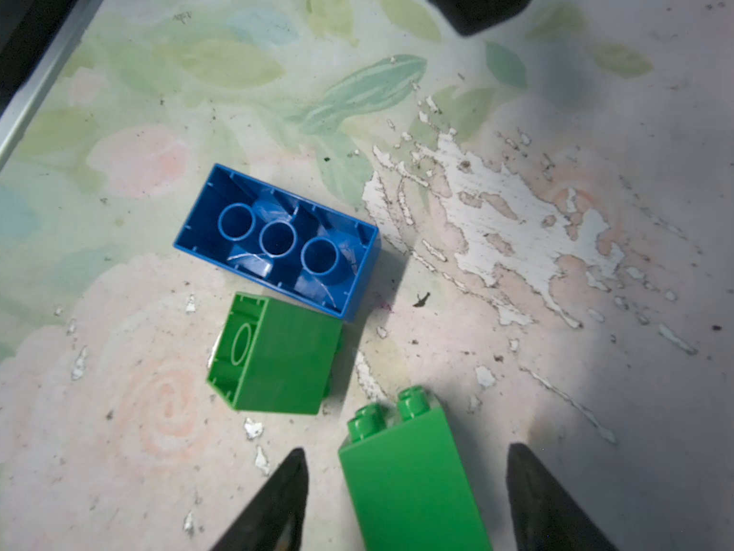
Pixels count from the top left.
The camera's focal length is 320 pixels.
> Which way should a wrist camera swing, right or left, to re-center its view from the green lego seen at x=415, y=508 to the blue lego seen at x=278, y=238?
left
> Is the blue lego seen at x=278, y=238 the wrong answer to 'which is more to the right in this image, the blue lego seen at x=278, y=238 or the green lego seen at x=415, y=508?'
yes
